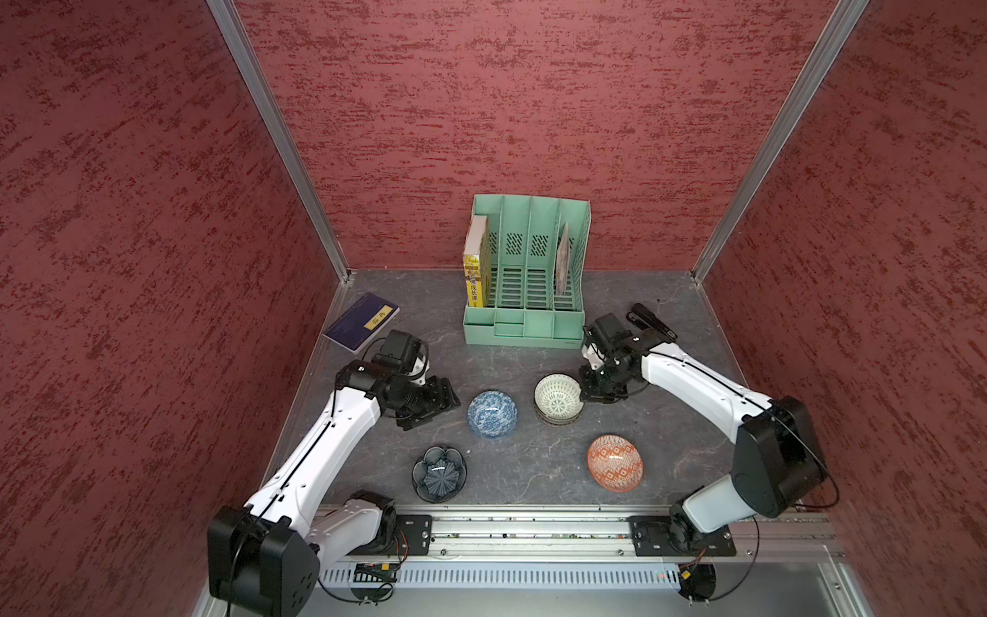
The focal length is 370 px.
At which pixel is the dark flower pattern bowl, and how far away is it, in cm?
(439, 474), 82.3 cm
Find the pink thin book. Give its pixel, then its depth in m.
(563, 249), 1.030 m
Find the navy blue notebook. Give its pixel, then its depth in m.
(358, 323), 1.092 m
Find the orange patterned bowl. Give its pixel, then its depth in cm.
(616, 464), 84.0 cm
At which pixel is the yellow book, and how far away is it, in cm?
(476, 251), 90.2 cm
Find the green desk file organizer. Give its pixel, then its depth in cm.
(537, 245), 118.2 cm
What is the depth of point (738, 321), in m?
1.076
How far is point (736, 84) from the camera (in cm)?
82.7
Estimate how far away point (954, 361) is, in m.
0.561
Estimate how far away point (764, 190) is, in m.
0.970
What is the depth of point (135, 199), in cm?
56.4
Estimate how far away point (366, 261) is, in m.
1.242
